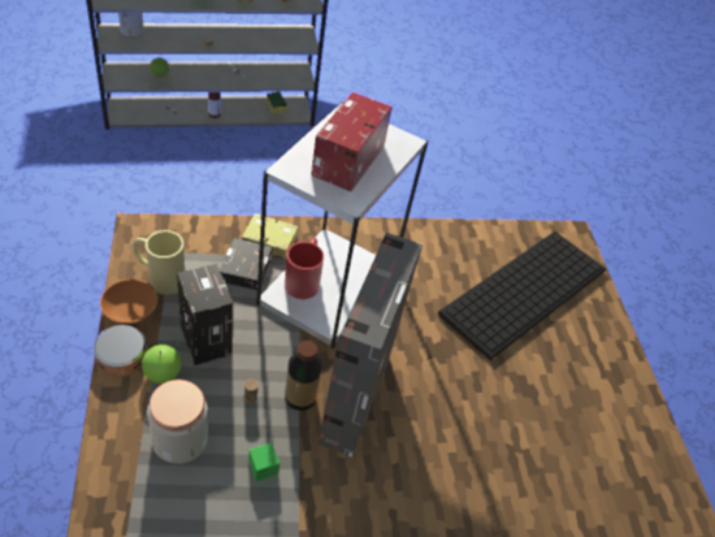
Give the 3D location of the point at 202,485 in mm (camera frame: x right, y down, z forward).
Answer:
(-233, 326, 1099)

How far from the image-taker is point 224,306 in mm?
1149

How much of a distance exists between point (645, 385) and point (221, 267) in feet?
2.586

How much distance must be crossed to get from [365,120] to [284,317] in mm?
412

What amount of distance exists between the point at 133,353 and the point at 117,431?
0.129 metres

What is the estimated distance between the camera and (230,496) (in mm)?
1095

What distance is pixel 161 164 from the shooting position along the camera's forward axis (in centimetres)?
271.0

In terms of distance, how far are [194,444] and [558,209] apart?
2.070 meters

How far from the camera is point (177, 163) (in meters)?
2.726

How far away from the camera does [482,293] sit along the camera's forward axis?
4.633 feet

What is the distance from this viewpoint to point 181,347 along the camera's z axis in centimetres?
125.6

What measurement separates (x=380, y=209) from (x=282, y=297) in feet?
4.618

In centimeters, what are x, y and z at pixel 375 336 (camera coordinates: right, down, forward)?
(2.2, 8.8, 96.2)

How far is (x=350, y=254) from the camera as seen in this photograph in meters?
1.116

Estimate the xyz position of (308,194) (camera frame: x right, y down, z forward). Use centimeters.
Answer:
(-7.2, -10.9, 108.7)

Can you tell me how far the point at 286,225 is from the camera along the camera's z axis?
1.446 m

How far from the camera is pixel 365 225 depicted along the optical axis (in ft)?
4.969

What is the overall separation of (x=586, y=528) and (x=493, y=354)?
12.60 inches
